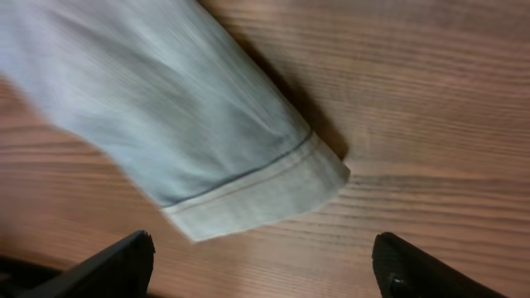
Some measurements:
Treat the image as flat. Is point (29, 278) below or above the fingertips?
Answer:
below
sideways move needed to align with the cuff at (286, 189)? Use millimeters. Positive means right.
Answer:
13
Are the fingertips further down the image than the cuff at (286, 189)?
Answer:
yes
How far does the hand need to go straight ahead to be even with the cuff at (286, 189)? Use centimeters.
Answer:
5.9
